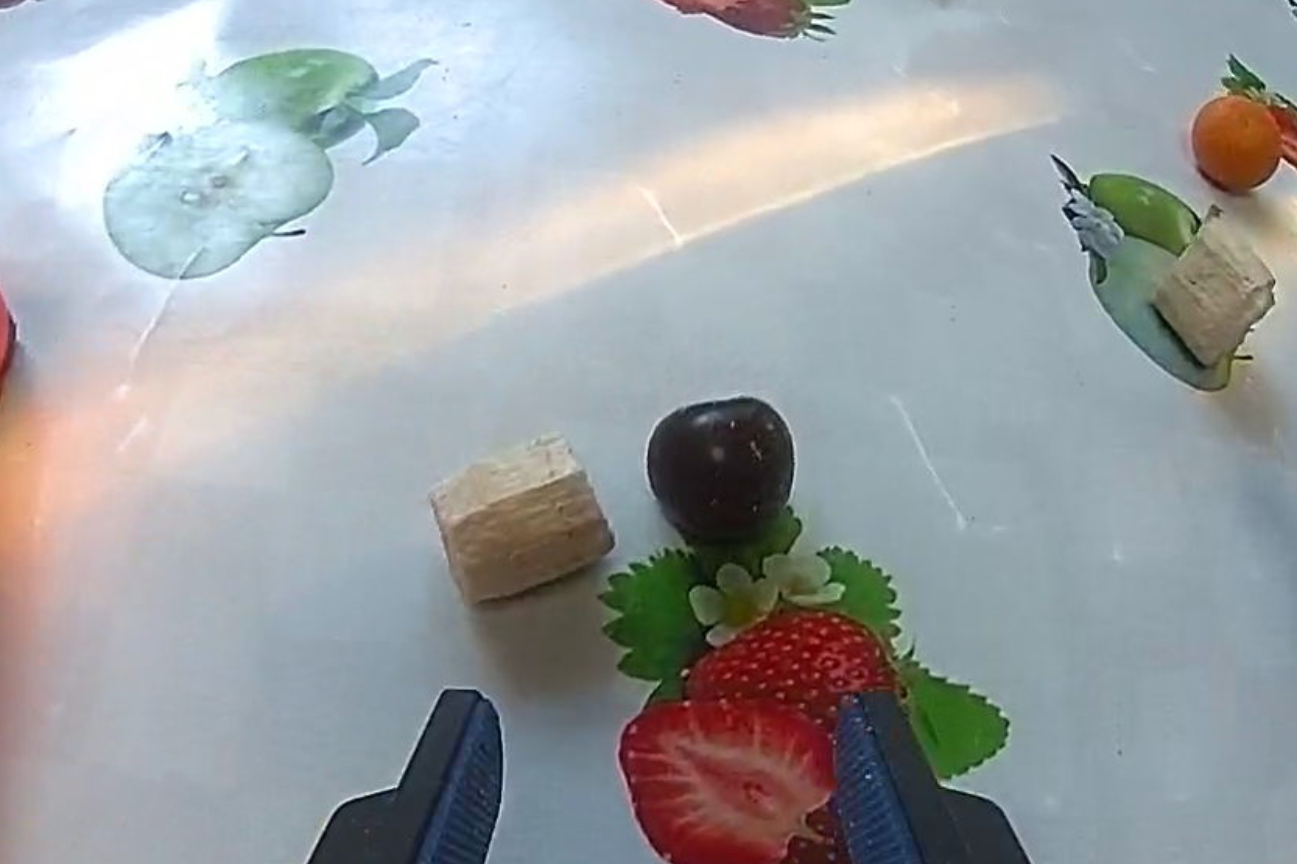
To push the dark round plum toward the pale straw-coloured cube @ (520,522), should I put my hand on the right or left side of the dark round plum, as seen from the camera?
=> right
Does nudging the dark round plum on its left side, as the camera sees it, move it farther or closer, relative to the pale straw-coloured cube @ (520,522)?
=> farther
